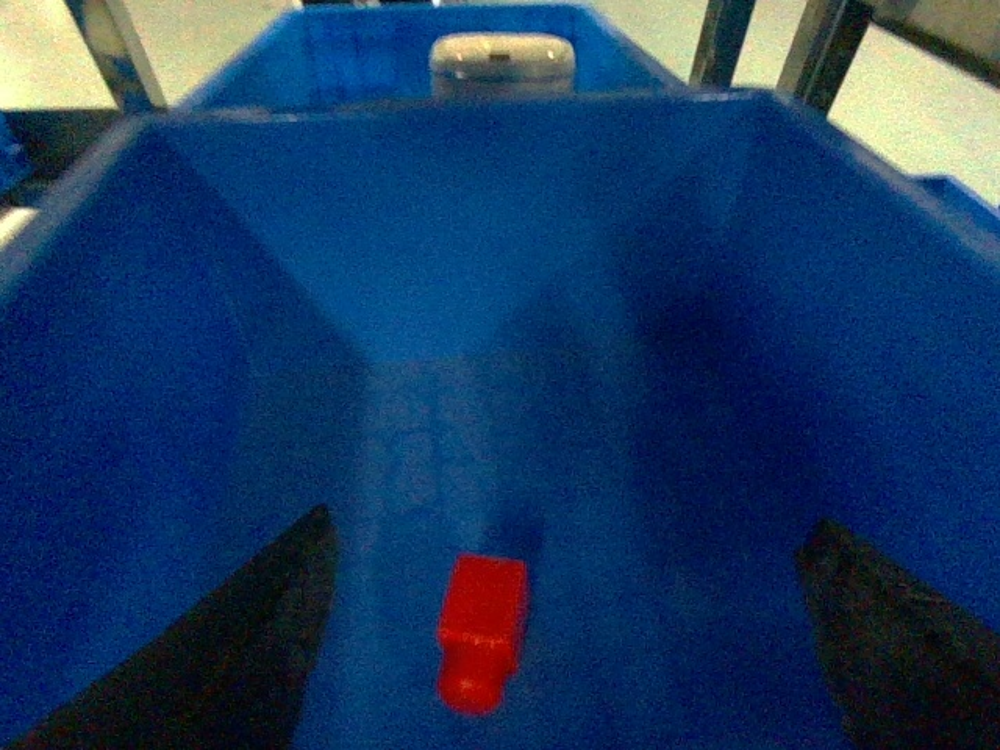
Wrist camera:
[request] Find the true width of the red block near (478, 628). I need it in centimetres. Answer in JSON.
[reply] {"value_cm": 3.2}
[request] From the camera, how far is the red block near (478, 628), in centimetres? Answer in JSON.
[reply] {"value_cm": 23.0}
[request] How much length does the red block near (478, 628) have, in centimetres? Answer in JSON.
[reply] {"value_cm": 5.7}
